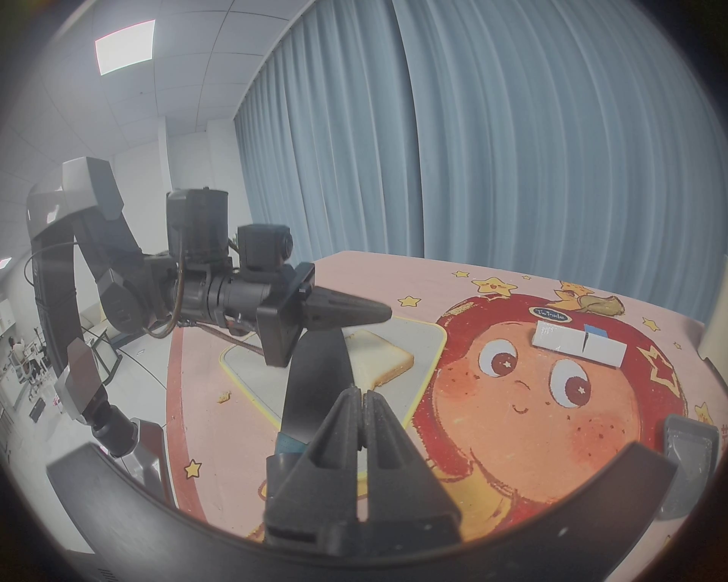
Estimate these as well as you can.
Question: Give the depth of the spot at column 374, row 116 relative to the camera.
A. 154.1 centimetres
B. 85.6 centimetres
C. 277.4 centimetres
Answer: B

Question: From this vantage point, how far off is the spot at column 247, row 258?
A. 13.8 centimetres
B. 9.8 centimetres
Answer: A

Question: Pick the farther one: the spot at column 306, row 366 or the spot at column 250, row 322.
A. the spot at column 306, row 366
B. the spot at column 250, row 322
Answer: A

